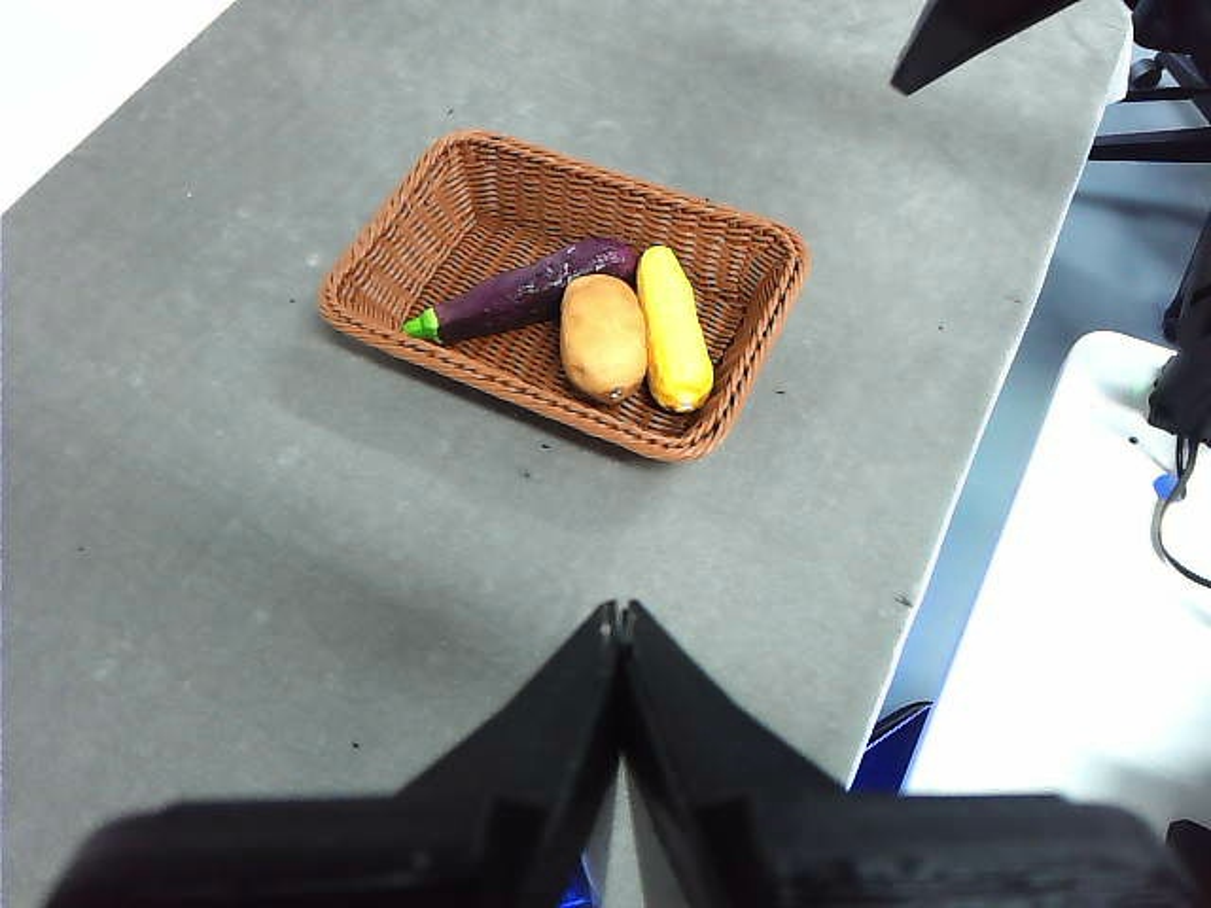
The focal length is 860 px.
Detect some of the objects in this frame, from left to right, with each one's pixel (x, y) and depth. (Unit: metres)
1. brown wicker basket: [473, 207]; 0.670 m
2. purple eggplant: [532, 294]; 0.586 m
3. brown potato: [602, 322]; 0.548 m
4. yellow corn: [680, 371]; 0.544 m

